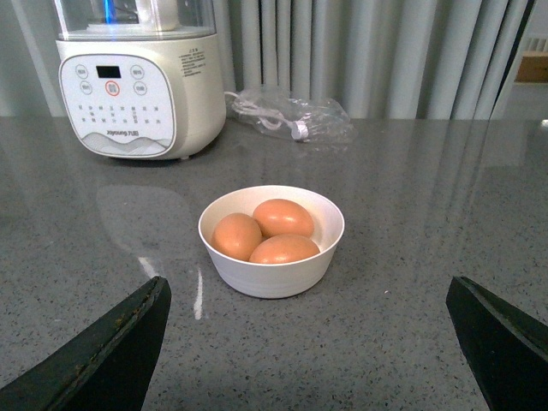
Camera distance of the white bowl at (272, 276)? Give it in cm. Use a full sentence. Relative to the camera, the white bowl at (272, 276) sits at a depth of 23.5cm.
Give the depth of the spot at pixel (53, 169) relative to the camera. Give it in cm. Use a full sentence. The camera's distance to the spot at pixel (53, 169) comes out to 48.9cm.
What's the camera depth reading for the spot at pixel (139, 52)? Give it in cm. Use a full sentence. From the viewpoint of this photo, the spot at pixel (139, 52) is 39.0cm away.
